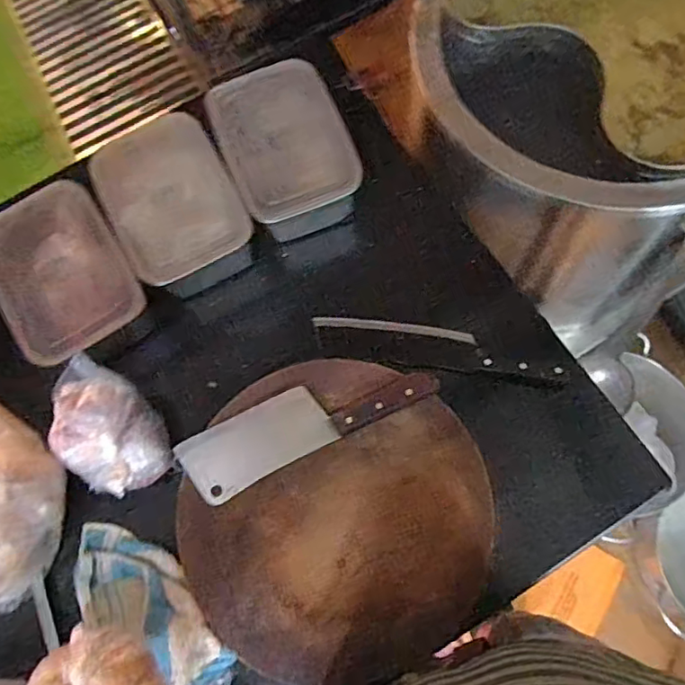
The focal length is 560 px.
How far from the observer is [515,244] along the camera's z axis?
0.781 metres

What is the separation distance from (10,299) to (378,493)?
465mm

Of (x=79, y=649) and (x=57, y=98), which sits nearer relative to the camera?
(x=79, y=649)

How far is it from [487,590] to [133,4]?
194.2cm

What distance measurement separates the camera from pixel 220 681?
1.906 feet

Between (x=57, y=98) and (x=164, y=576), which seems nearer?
(x=164, y=576)

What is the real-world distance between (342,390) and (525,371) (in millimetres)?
219

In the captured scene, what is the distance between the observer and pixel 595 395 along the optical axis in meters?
0.665

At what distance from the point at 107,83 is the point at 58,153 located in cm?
26.9

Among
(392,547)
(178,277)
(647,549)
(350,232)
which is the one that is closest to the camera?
(392,547)

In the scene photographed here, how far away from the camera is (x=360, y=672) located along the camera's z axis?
22.81 inches

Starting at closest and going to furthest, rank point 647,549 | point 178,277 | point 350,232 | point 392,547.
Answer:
point 392,547
point 178,277
point 350,232
point 647,549

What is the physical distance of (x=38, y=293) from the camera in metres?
0.639

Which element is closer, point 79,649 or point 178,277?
point 79,649

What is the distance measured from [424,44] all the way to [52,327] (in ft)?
1.854

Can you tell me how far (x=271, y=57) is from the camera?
1.649 meters

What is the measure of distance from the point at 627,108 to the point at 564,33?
0.123m

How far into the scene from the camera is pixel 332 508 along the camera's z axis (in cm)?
62.2

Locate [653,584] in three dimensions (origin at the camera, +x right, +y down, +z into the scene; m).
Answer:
(0.643, 0.500, 1.164)

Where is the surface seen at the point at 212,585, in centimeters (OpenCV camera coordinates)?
(-13.8, 25.9, 60.0)

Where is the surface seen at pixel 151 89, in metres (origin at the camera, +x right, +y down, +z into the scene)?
(-0.594, -0.786, 1.753)

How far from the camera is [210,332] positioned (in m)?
0.696

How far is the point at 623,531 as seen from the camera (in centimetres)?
119.6
